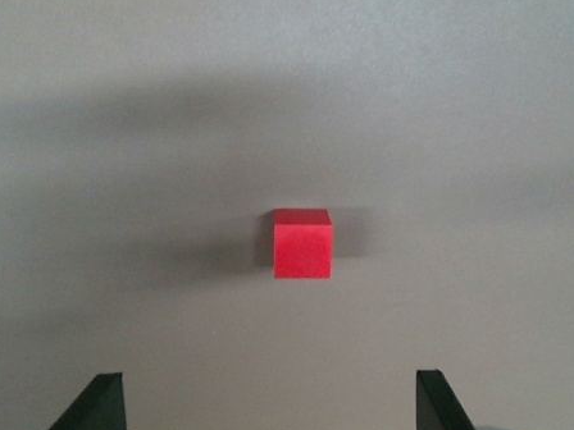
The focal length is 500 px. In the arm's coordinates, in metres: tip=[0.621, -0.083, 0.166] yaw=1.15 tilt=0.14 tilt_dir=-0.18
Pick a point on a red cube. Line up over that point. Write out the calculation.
Red cube: at (303, 230)
Going straight down, the gripper lands at: (275, 242)
Error right in the image ~ 0.017 m
Error up in the image ~ 0.006 m
Image right, in the arm's axes = (cos(yaw), sin(yaw)) = (cos(1.15), sin(1.15)) = (0.408, 0.913)
Image up, in the arm's axes = (-sin(yaw), cos(yaw)) = (-0.913, 0.408)
Move = error right * image right + error up * image up = 0.017 * (0.408, 0.913) + 0.006 * (-0.913, 0.408) = (0.001, 0.018) m
Goal = tip + move = (0.621, -0.083) + (0.001, 0.018) = (0.622, -0.065) m
Distance to move = sqrt(0.001**2 + 0.018**2) = 0.018 m
Already lined up (within 0.02 m)? 0.018 < 0.02, so yes
